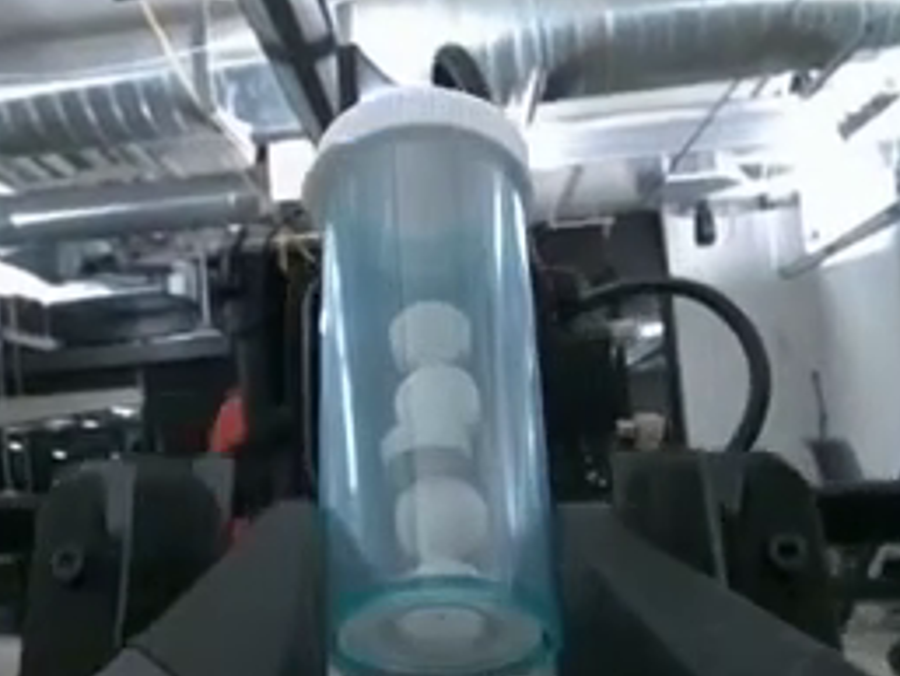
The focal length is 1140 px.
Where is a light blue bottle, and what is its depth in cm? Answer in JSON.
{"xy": [428, 383], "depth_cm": 11.2}
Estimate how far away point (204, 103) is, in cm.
389.7
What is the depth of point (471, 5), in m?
3.665
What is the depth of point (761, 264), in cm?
526.3
